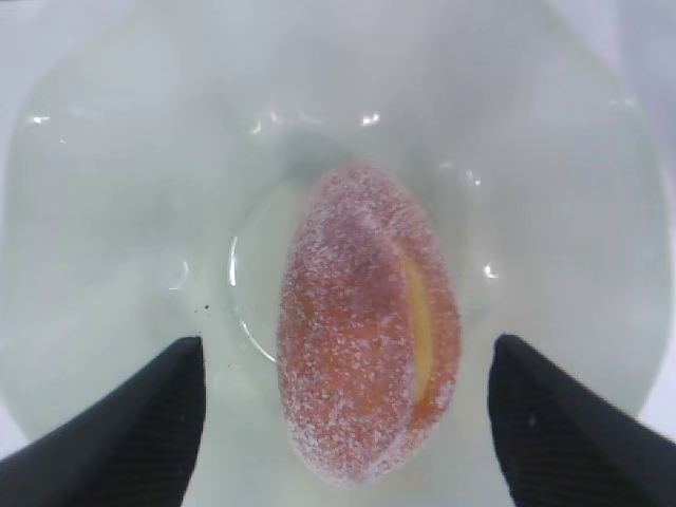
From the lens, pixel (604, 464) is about 3 inches away.
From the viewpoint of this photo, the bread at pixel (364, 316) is 6 inches away.
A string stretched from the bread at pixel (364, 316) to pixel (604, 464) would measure 4 inches.
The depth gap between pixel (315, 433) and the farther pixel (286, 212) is 2 inches.
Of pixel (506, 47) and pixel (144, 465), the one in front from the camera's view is pixel (144, 465).
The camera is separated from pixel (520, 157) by 8 inches.
